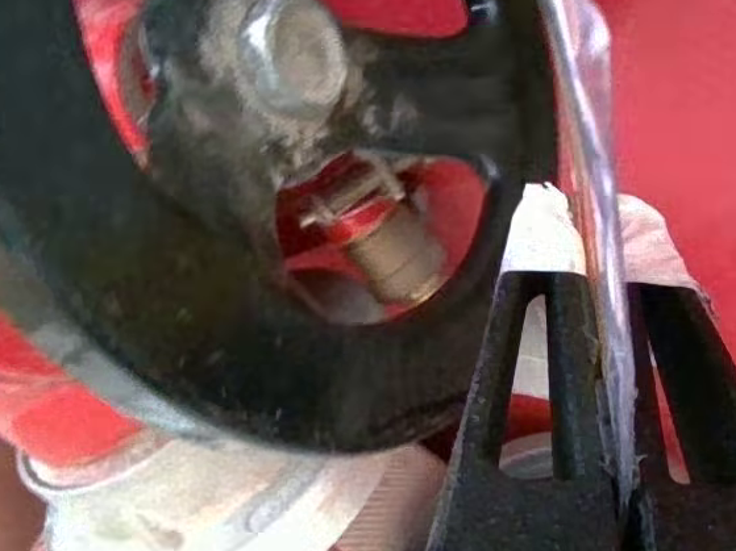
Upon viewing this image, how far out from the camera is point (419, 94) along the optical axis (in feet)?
0.495

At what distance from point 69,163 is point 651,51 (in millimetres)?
129

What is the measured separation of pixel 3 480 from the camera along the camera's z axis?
367 millimetres

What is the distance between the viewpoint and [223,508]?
20.6cm

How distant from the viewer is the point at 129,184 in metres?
0.104

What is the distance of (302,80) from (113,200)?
44mm

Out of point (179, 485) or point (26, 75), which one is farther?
point (179, 485)

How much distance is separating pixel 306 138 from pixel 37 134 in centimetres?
5.1

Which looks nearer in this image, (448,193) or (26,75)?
(26,75)

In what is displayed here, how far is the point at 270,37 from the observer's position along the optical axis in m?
0.131

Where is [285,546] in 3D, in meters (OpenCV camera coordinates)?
(-0.018, 0.061, 0.201)

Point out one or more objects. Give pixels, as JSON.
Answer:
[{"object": "inspection card", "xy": [576, 79]}]

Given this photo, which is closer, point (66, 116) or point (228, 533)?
point (66, 116)

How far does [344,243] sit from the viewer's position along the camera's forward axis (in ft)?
0.744

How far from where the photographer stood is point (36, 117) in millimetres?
96

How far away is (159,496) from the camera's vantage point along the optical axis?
0.206 metres

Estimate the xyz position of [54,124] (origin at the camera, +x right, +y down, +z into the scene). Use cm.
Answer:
(-3.2, -1.6, 9.8)

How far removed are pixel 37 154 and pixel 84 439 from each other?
0.118 meters
